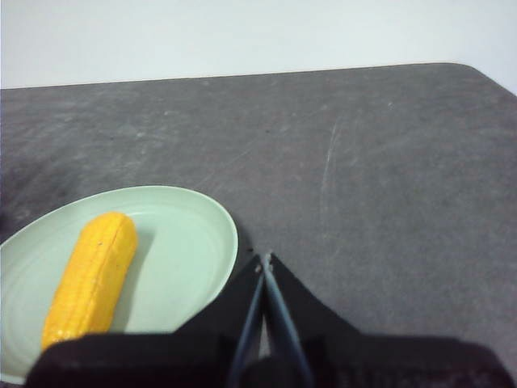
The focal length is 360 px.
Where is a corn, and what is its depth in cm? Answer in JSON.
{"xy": [86, 294], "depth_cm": 23.5}
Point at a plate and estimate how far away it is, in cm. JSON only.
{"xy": [183, 260], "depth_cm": 30.3}
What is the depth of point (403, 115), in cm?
52.2
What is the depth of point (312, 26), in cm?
69.9
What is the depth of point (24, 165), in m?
0.484
